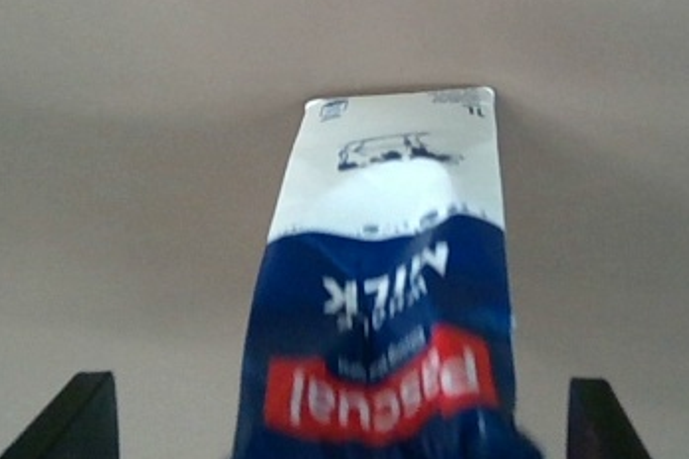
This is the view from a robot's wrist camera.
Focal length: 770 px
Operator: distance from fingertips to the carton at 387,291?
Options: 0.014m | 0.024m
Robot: 0.024m
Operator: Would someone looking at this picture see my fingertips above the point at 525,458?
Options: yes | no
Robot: yes
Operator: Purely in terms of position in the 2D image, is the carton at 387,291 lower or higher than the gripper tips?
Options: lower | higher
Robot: higher
